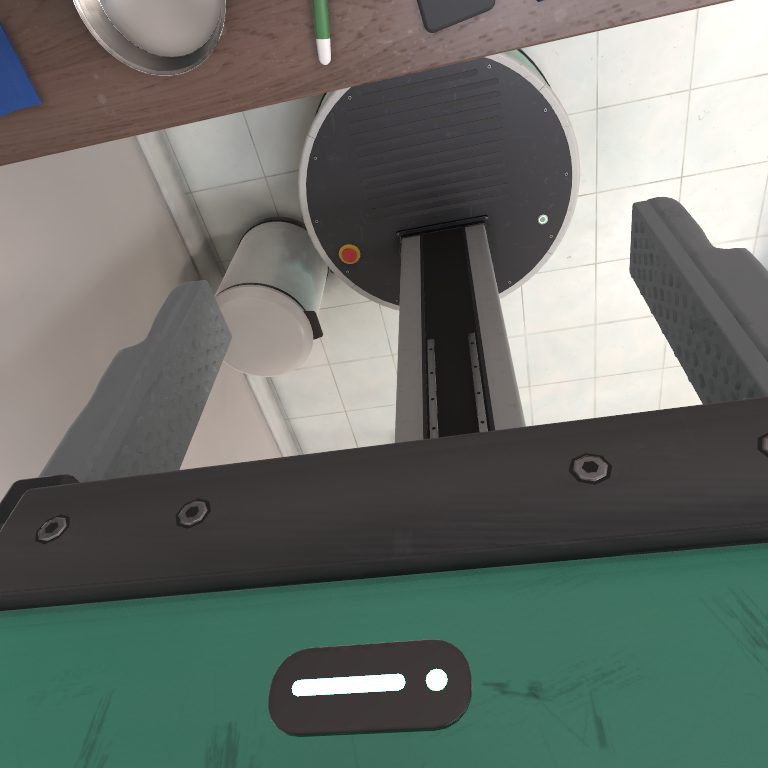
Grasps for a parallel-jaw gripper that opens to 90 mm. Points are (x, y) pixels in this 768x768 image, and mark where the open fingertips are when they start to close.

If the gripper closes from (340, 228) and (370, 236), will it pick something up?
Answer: No

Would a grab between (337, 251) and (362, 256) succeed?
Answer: Yes

